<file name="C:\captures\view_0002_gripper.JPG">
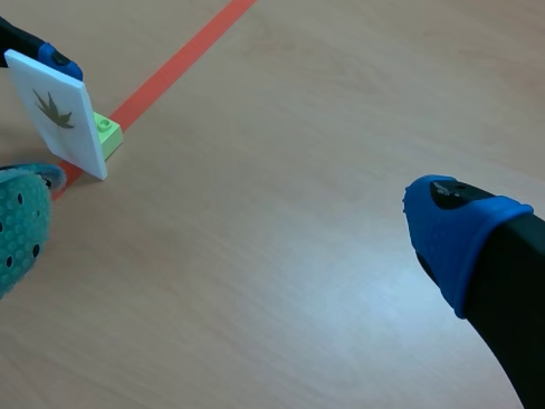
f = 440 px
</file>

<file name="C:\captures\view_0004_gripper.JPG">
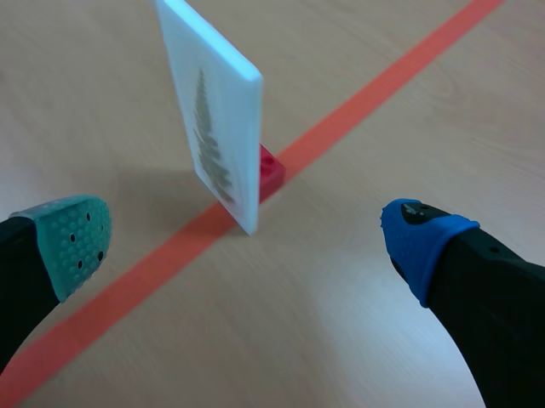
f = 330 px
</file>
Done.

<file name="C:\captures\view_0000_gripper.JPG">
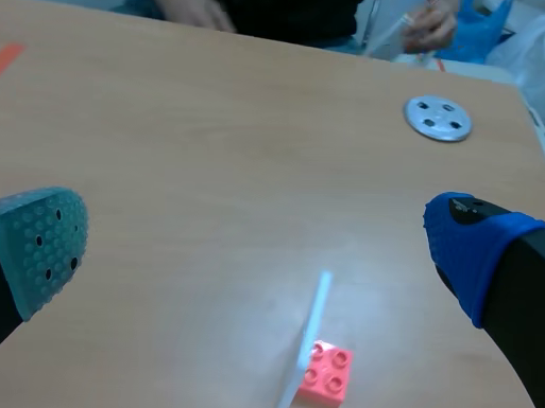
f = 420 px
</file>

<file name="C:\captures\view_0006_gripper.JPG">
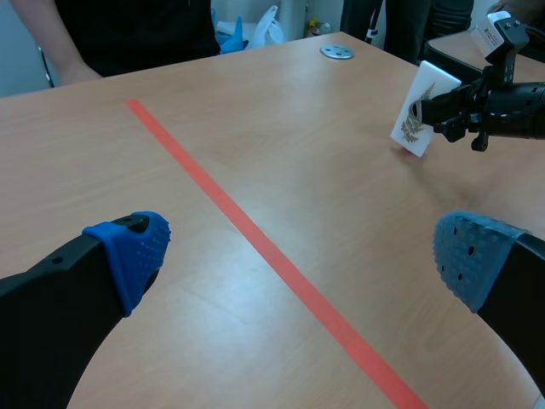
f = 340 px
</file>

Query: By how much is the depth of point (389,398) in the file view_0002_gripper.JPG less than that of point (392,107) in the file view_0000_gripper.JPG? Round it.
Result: 0.19 meters
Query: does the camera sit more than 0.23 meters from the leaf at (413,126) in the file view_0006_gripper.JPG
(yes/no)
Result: Yes
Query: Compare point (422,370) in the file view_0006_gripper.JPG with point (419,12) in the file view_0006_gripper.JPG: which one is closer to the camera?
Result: Point (422,370) in the file view_0006_gripper.JPG
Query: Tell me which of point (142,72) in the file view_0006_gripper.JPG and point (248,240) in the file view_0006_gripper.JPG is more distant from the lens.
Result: Point (142,72) in the file view_0006_gripper.JPG
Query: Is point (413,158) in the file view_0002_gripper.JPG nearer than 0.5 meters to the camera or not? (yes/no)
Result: Yes
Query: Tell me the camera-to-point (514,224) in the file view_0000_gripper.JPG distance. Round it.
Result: About 0.08 meters
